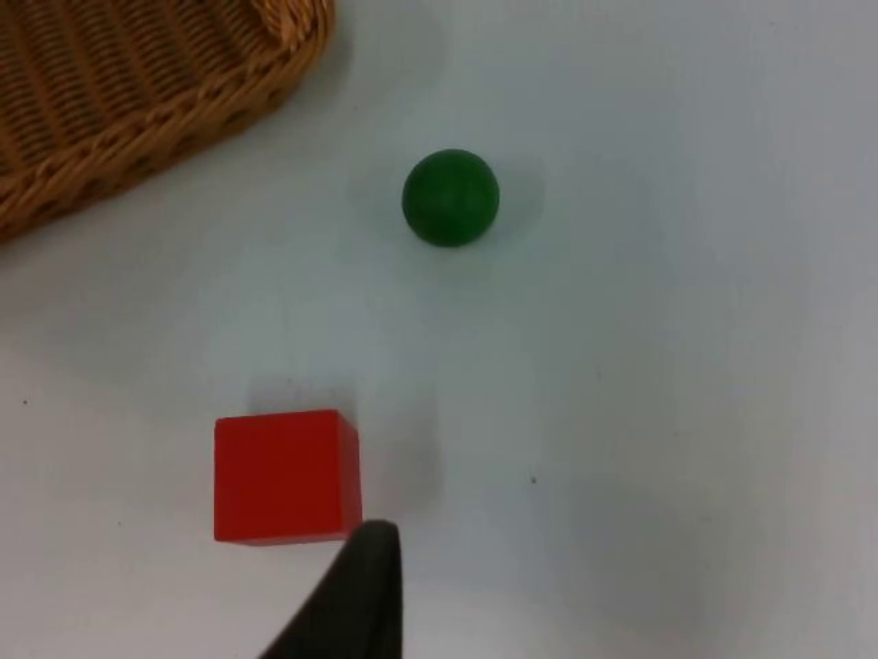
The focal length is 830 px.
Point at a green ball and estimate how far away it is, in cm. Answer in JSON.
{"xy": [453, 191], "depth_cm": 35.9}
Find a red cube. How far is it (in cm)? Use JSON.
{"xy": [284, 467], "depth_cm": 31.9}
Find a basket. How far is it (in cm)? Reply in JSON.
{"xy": [117, 88], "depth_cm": 41.8}
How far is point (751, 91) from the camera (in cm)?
40.4
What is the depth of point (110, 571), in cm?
36.3
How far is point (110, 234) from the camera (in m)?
0.410
